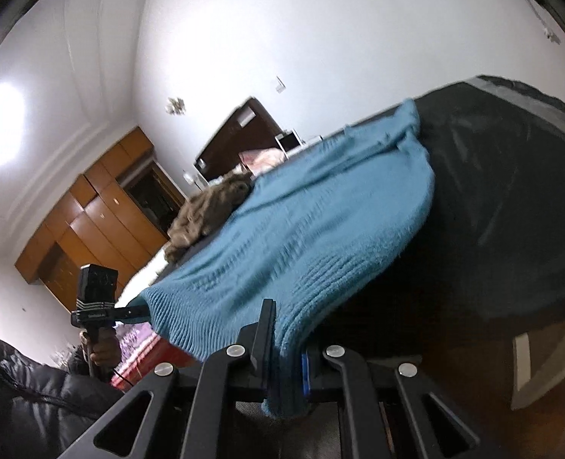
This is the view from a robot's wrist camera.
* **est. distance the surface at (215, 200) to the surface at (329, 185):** 0.434 m.
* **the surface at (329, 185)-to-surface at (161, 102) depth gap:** 1.897 m.
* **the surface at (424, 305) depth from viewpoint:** 0.118 m.
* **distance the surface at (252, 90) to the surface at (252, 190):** 1.088 m.
